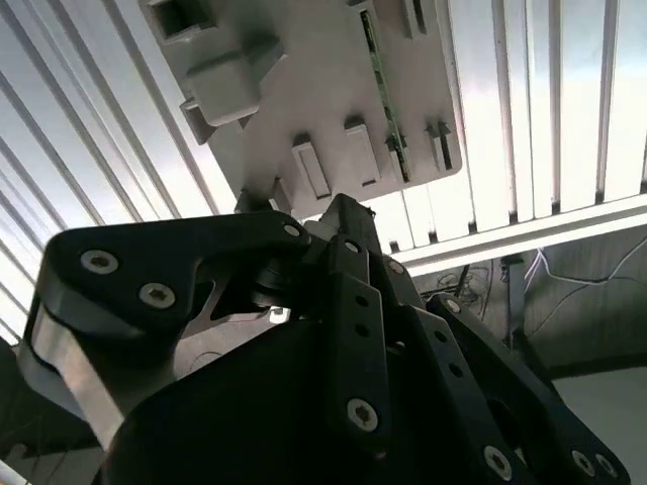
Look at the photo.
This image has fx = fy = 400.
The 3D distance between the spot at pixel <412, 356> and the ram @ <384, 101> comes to 0.27 m.
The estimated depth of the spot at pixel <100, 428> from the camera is 0.07 m.
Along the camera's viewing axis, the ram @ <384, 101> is 0.32 m out.
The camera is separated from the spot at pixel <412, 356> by 0.09 m.
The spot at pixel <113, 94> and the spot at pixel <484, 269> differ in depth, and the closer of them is the spot at pixel <113, 94>.
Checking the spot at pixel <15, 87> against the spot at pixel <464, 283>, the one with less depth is the spot at pixel <15, 87>.
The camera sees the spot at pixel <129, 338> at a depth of 0.07 m.
